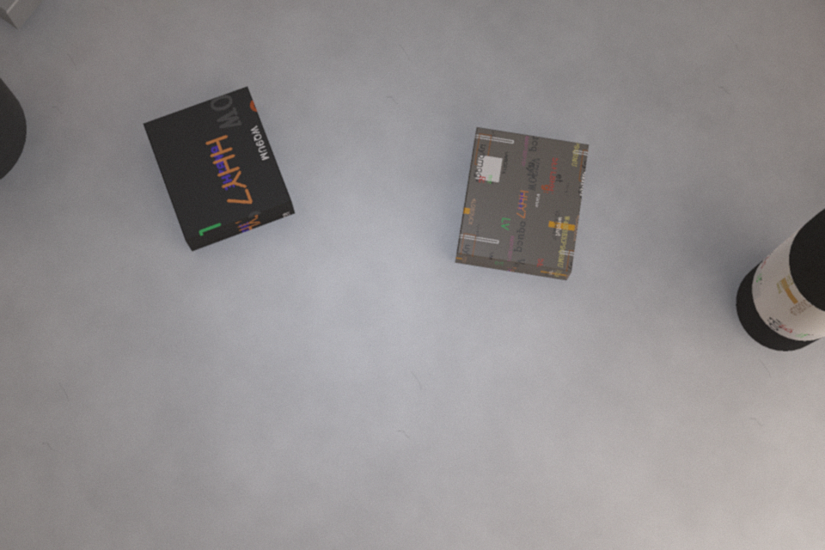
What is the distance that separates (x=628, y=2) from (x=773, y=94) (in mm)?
115

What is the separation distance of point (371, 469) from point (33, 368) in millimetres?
224

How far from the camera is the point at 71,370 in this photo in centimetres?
81.6

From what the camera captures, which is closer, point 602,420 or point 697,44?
point 602,420

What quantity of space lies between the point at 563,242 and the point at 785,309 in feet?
0.471

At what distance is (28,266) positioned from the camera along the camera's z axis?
83.1 cm

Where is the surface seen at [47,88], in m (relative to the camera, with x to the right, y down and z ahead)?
(-0.243, -0.124, 0.859)

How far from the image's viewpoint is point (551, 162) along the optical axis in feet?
2.706

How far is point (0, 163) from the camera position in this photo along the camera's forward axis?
2.714 feet

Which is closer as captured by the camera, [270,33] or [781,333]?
[781,333]

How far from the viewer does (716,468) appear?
0.808 m

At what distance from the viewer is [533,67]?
86.7cm

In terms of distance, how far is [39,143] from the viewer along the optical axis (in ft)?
2.788

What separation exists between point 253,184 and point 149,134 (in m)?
0.074

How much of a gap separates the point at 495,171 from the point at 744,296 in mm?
176

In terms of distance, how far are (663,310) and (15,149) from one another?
431 mm

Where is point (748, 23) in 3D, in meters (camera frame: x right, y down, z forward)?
(0.228, -0.171, 0.876)

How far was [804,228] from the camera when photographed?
2.317 ft

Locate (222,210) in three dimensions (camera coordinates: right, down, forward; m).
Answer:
(-0.120, -0.040, 0.812)

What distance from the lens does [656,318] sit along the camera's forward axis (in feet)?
2.720
